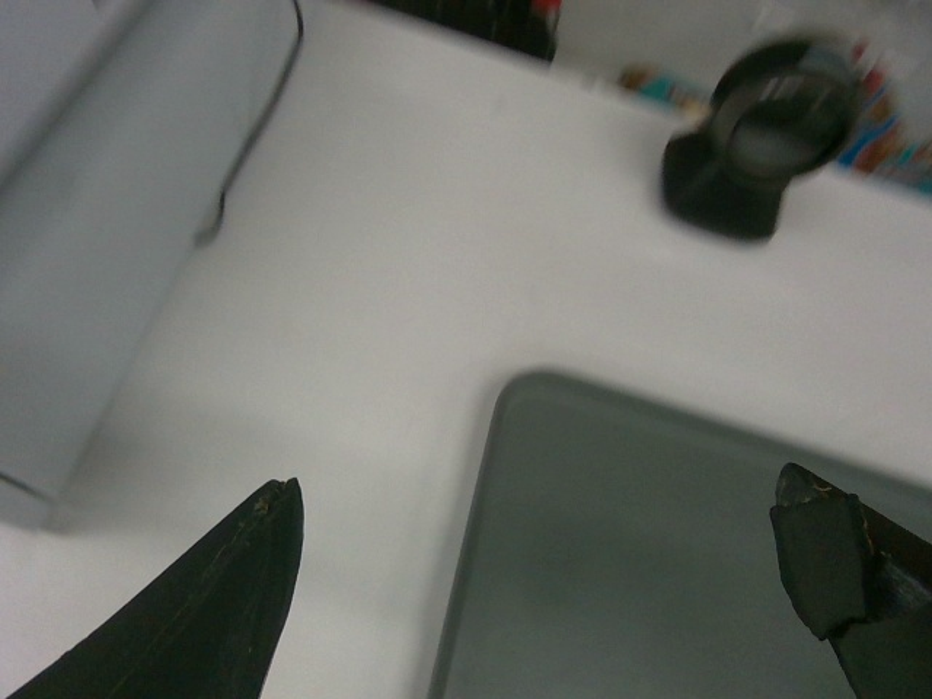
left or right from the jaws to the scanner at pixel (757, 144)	right
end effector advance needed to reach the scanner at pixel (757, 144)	32.4 cm
